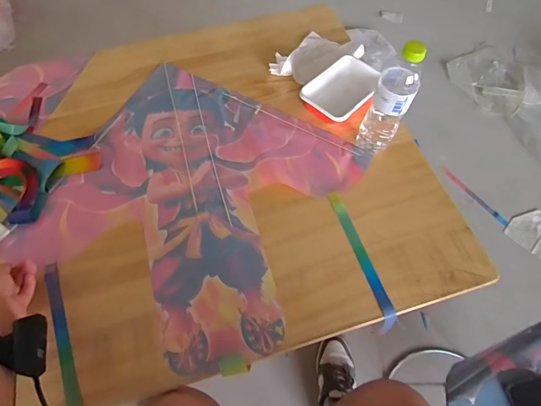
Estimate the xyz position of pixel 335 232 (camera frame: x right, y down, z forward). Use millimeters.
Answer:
(114, 52, 627)

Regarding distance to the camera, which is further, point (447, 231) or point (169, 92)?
point (169, 92)

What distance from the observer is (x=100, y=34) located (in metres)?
1.700

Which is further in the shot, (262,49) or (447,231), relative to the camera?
(262,49)

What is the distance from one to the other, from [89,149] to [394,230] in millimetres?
613

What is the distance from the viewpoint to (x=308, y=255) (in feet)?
1.987

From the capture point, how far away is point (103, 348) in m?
0.529

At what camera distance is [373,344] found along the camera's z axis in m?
1.026

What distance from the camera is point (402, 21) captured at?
158.2 centimetres

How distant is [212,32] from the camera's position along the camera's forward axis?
82.7cm

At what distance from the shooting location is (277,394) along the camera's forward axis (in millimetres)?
962

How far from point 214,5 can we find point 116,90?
1208mm

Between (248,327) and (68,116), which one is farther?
(68,116)

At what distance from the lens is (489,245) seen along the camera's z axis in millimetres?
1150

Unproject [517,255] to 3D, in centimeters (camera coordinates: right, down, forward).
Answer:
(75.3, 16.1, 109.7)

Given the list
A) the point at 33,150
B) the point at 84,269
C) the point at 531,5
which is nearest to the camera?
the point at 84,269

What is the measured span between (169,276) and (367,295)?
32.9 centimetres

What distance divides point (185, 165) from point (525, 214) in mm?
1105

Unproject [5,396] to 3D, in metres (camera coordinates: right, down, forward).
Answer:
(-0.290, 0.212, 0.375)

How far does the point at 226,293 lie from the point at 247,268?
0.055 m

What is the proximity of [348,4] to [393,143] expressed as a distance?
4.144 ft

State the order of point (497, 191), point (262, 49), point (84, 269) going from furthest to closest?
point (497, 191) > point (262, 49) > point (84, 269)

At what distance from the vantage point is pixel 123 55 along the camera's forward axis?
2.720ft
